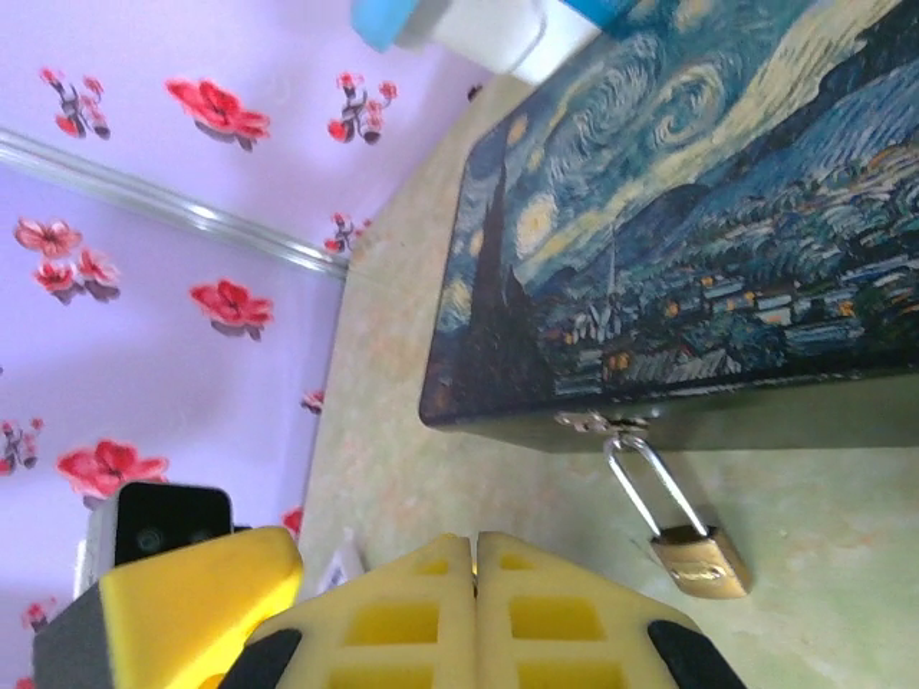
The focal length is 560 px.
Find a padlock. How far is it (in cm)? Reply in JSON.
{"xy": [704, 563], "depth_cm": 20.9}
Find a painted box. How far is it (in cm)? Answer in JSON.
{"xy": [684, 254], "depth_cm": 17.3}
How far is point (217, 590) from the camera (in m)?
0.110
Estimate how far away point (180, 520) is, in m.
0.196
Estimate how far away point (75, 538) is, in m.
0.638
